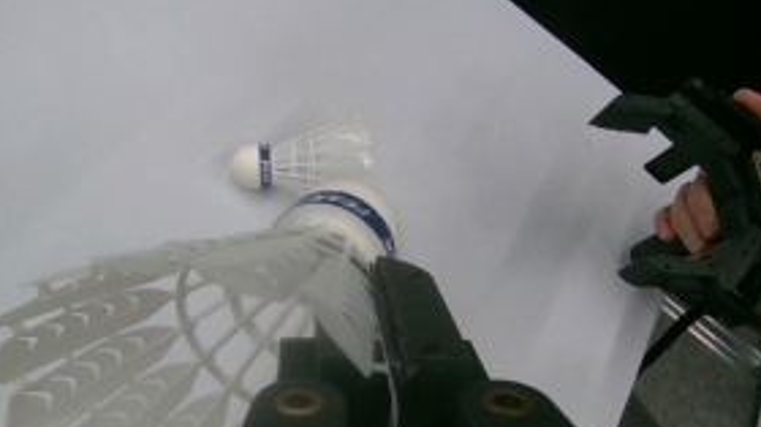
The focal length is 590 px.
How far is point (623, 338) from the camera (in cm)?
40.7
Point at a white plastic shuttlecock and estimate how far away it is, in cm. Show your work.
Location: (324, 156)
Edges: (235, 176), (370, 146)
Apparent size = √((370 - 235)² + (176 - 146)²) = 138 px
Actual size ≈ 7.9 cm
Depth = focal length · actual size / apparent size = 590 · 7.9 / 138 = 33.8 cm
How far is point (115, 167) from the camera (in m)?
0.33
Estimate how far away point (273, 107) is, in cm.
38.3
